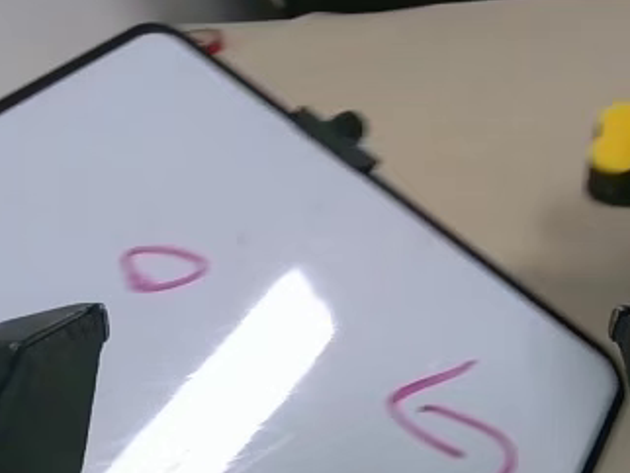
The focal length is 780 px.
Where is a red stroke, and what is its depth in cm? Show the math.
Pixel: (139, 282)
Opposite edges: (124, 269), (208, 269)
Apparent size = 208 − 124 = 84 px
Physical size ≈ 2.5 cm
Distance = focal length × physical size / apparent size = 780 × 2.5 / 84 = 23.2 cm
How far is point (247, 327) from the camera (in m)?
0.228
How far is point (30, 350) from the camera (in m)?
0.078
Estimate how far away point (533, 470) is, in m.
0.240
